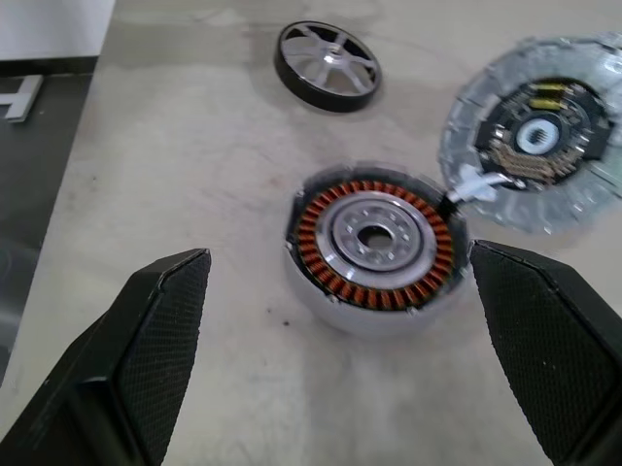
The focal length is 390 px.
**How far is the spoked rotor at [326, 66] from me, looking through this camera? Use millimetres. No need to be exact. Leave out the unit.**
282

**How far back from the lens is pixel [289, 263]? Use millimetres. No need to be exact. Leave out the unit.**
181

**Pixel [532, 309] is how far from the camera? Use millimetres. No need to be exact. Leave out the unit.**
75

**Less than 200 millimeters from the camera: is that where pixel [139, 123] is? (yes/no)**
no

